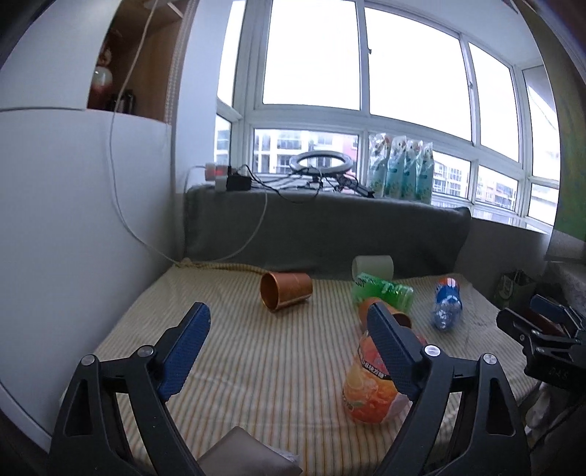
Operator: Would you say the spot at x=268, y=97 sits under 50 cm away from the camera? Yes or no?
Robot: No
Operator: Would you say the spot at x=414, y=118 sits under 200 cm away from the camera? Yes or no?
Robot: Yes
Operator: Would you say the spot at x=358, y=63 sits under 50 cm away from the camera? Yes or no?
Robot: No
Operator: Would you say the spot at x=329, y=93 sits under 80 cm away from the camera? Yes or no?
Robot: No
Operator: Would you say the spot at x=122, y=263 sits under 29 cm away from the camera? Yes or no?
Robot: No
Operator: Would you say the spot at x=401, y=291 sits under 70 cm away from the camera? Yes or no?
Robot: Yes
